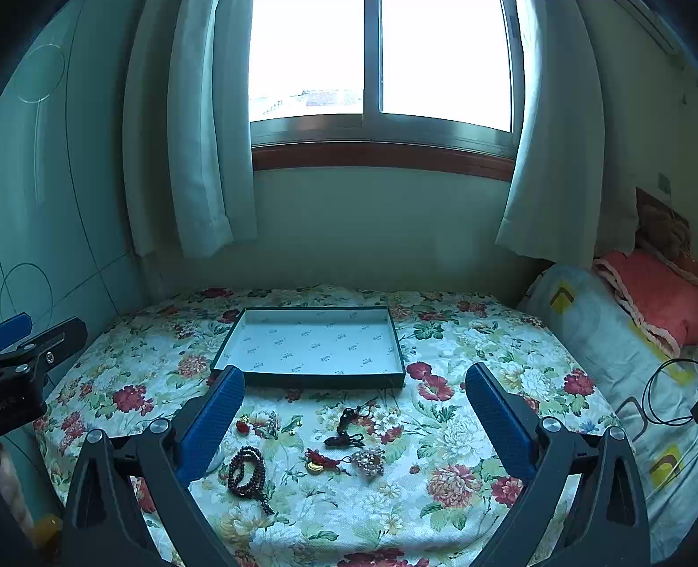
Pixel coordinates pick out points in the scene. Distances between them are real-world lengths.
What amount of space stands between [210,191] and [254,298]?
322 millimetres

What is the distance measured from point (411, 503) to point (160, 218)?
90.2 centimetres

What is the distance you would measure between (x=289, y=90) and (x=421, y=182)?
20.98 inches

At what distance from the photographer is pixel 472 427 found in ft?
1.102

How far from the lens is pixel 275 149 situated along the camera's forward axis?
678 mm

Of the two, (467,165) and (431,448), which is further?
(467,165)

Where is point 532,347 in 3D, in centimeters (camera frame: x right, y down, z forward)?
(40.4, 13.8, 49.0)

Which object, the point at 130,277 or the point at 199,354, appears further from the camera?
the point at 130,277

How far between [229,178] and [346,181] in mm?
317

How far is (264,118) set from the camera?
0.764 metres

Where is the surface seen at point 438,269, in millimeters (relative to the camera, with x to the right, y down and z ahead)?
(276, -46, 816)

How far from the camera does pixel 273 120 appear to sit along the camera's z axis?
76.6cm

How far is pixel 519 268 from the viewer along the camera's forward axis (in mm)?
807

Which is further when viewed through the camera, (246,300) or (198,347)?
(246,300)

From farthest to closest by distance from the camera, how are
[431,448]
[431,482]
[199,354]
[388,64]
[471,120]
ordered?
[471,120]
[388,64]
[199,354]
[431,448]
[431,482]

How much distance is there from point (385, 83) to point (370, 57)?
0.104 meters

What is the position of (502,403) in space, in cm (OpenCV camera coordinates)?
(5.5, 4.3, 8.0)

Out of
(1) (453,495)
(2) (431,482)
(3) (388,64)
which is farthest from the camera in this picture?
(3) (388,64)

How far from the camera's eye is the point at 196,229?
0.572 metres

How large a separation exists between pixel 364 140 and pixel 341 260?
14.92 inches

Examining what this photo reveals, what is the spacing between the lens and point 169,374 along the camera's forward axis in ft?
1.404

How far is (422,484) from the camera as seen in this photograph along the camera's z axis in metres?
0.263

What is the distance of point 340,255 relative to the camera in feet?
2.646
